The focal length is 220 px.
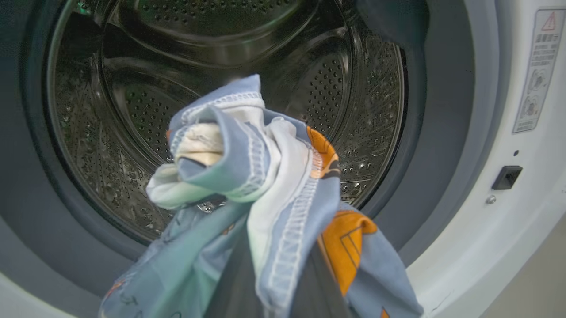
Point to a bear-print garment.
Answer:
[247, 176]

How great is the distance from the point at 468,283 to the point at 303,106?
0.362m

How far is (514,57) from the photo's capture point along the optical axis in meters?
0.117

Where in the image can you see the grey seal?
(441, 132)

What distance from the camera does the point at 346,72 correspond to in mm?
430

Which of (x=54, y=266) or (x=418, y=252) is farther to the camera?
(x=418, y=252)

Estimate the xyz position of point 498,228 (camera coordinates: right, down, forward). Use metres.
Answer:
(0.199, 0.069, 0.191)

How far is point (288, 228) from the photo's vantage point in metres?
0.071

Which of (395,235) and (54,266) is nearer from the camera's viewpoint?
(54,266)

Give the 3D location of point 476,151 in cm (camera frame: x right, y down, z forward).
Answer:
(13.2, -0.1, 14.4)

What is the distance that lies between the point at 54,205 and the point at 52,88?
0.280ft

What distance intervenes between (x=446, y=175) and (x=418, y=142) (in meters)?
0.037

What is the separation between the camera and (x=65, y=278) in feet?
0.445

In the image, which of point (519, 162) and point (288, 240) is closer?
point (288, 240)

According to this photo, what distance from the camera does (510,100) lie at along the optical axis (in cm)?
13.2

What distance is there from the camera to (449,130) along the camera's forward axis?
0.153m

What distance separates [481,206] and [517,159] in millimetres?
46

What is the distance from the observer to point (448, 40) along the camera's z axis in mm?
123

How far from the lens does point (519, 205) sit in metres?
0.180
